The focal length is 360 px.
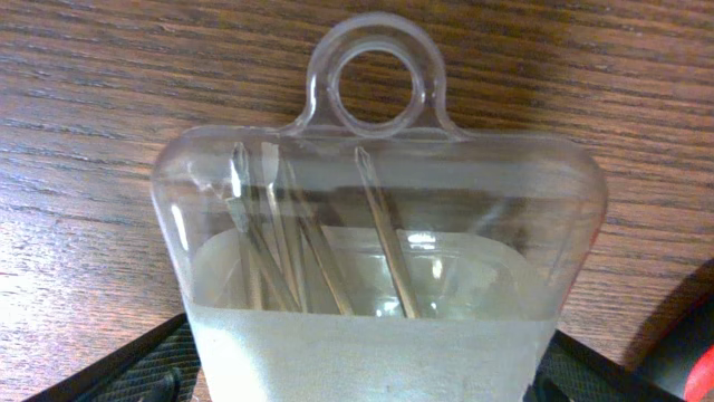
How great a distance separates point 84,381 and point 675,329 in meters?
0.143

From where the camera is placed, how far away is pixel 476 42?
2.91 inches

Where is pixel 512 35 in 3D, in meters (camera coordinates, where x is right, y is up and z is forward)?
(0.032, 0.034, 0.073)

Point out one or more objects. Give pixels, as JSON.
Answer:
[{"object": "small clear case", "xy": [378, 246]}]

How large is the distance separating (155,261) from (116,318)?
0.024 m

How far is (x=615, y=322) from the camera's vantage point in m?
0.103

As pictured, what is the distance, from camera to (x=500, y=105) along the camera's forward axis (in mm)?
79

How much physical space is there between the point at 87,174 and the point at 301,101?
0.054 metres

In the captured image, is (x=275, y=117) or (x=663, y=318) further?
(x=663, y=318)

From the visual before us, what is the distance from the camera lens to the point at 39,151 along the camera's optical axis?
0.269 feet

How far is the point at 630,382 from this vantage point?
6.0cm

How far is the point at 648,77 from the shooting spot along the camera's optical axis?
0.077 meters

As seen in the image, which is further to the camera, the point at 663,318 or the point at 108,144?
the point at 663,318

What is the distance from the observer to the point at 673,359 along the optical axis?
99mm

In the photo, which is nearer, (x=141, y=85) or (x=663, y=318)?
(x=141, y=85)

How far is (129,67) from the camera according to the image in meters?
0.075

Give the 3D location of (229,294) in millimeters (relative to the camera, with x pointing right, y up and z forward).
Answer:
(-21, -16, 60)
